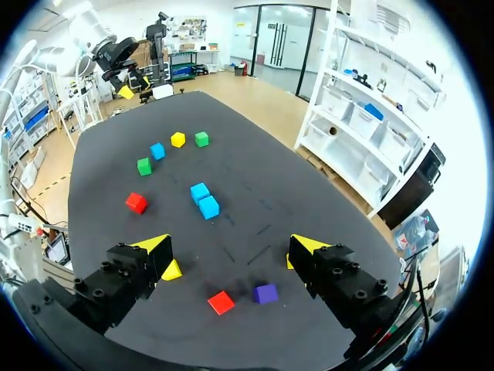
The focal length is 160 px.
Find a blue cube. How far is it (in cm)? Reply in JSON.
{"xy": [208, 205], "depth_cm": 30.1}
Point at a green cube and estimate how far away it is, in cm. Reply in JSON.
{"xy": [143, 164], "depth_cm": 35.5}
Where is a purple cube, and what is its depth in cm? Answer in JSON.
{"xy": [265, 294], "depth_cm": 20.2}
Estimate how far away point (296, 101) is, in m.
2.757
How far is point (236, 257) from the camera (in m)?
0.269
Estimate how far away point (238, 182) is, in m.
0.384
